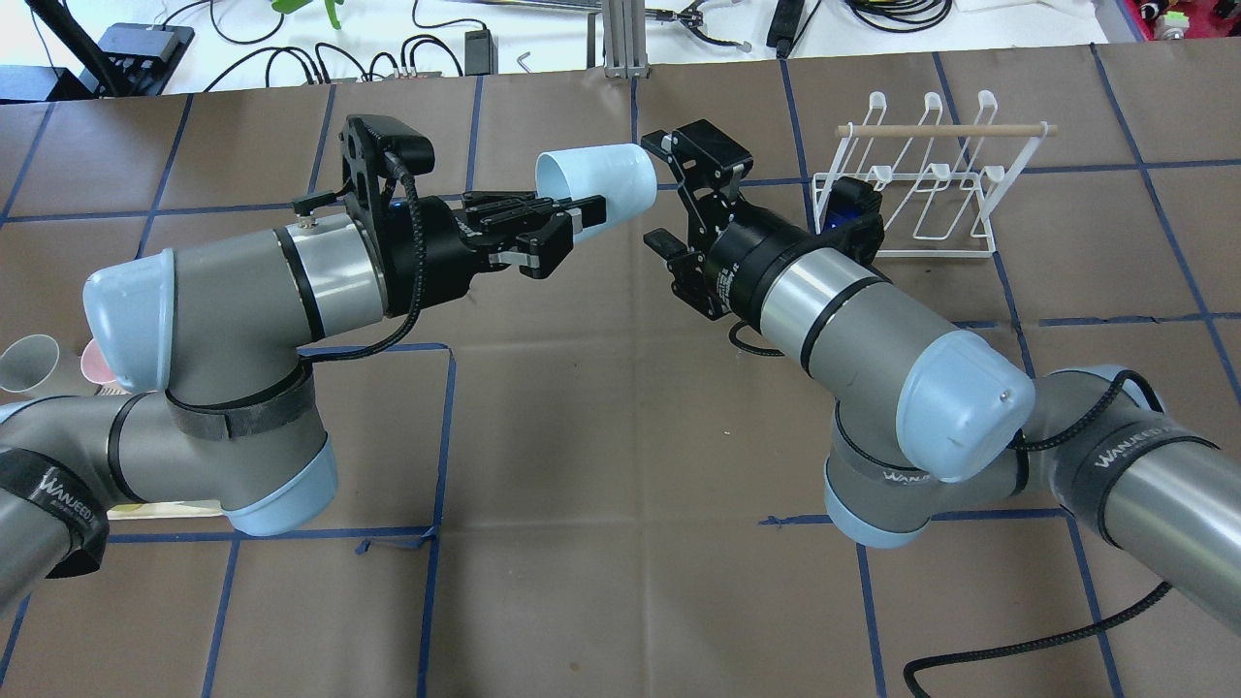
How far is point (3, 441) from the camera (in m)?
0.41
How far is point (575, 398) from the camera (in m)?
0.86
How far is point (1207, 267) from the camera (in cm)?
88.5
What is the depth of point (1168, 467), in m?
0.37
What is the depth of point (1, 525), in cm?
37.1
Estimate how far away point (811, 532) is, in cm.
77.2
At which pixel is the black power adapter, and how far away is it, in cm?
(481, 50), 121.0 cm
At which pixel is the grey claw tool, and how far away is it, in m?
(691, 16), 1.220 m
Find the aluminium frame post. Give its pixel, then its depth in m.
(625, 56), 1.032 m
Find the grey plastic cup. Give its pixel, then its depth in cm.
(29, 362), 86.2 cm
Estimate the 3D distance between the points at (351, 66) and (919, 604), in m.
1.21
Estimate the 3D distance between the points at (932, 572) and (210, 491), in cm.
69.9
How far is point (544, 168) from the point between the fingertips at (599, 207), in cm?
7.0
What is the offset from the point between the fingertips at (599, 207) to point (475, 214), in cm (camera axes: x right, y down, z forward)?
-8.8, 1.5, -5.0
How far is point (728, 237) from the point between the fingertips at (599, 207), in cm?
12.7
